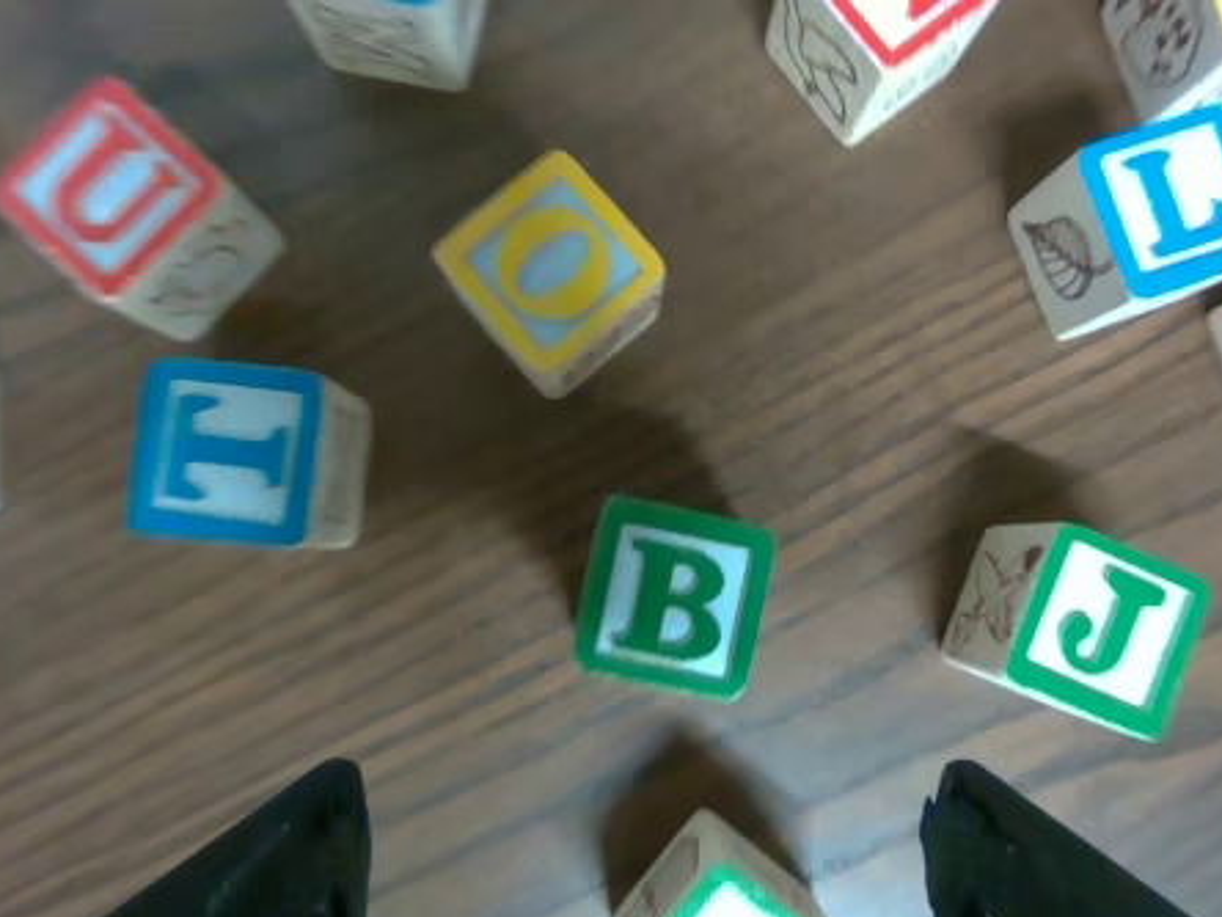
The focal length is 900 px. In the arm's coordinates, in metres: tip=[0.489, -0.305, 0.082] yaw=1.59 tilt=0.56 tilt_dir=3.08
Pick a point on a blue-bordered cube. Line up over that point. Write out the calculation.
Blue-bordered cube: pixel (1143, 224)
Where the gripper would land: (614, 707)
Error right in the image: about 0.095 m
Error up in the image: about 0.090 m
Image right, in the arm's axes = (cos(yaw), sin(yaw)) = (cos(1.59), sin(1.59)) = (-0.019, 1.000)
Image up, in the arm's axes = (-sin(yaw), cos(yaw)) = (-1.000, -0.019)
Move = error right * image right + error up * image up = 0.095 * (-0.019, 1.000) + 0.090 * (-1.000, -0.019) = (-0.092, 0.093) m
Goal = tip + move = (0.489, -0.305) + (-0.092, 0.093) = (0.397, -0.212) m
Length of the move = sqrt((-0.092)^2 + 0.093^2) = 0.131 m
Already lined up (within 0.02 m)? 0.131 >= 0.02, so no
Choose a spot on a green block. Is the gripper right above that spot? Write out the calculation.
Green block: pixel (678, 576)
Where the gripper would land: (614, 707)
Error right in the image: about 0.011 m
Error up in the image: about 0.027 m
Image right, in the arm's axes = (cos(yaw), sin(yaw)) = (cos(1.59), sin(1.59)) = (-0.019, 1.000)
Image up, in the arm's axes = (-sin(yaw), cos(yaw)) = (-1.000, -0.019)
Move = error right * image right + error up * image up = 0.011 * (-0.019, 1.000) + 0.027 * (-1.000, -0.019) = (-0.027, 0.010) m
Goal = tip + move = (0.489, -0.305) + (-0.027, 0.010) = (0.462, -0.295) m
Length of the move = sqrt((-0.027)^2 + 0.010^2) = 0.029 m
Lined up (within 0.02 m)? 0.029 >= 0.02, so no
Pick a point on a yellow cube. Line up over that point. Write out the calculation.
Yellow cube: pixel (551, 262)
Where the gripper would land: (614, 707)
Error right in the image: about -0.011 m
Error up in the image: about 0.080 m
Image right, in the arm's axes = (cos(yaw), sin(yaw)) = (cos(1.59), sin(1.59)) = (-0.019, 1.000)
Image up, in the arm's axes = (-sin(yaw), cos(yaw)) = (-1.000, -0.019)
Move = error right * image right + error up * image up = -0.011 * (-0.019, 1.000) + 0.080 * (-1.000, -0.019) = (-0.080, -0.013) m
Goal = tip + move = (0.489, -0.305) + (-0.080, -0.013) = (0.409, -0.318) m
Length of the move = sqrt((-0.080)^2 + (-0.013)^2) = 0.081 m
Already lined up (within 0.02 m)? 0.081 >= 0.02, so no
